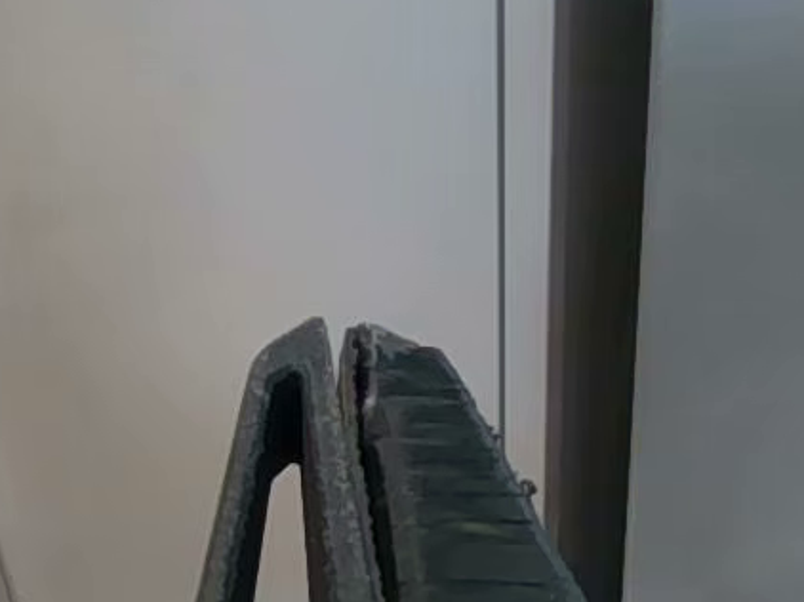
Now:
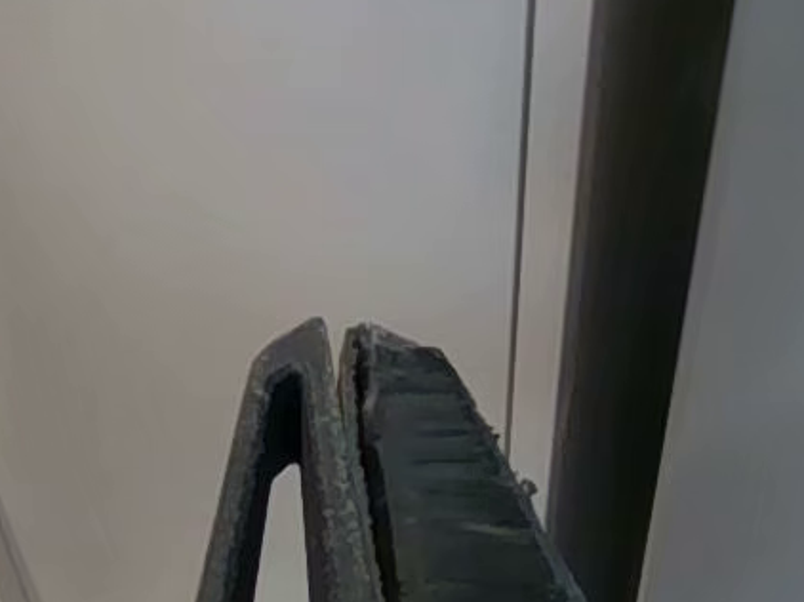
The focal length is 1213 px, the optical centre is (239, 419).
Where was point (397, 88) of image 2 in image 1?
[393, 254]
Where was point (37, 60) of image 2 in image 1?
[89, 238]
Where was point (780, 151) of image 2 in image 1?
[696, 273]
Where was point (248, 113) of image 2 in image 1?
[268, 279]
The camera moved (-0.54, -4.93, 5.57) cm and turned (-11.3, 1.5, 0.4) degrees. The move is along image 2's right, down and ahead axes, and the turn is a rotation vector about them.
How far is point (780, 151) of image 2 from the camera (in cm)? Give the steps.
Same point in image 1: (696, 273)
Lens distortion: too large to triangulate
Estimated depth ≈ 29.4 cm
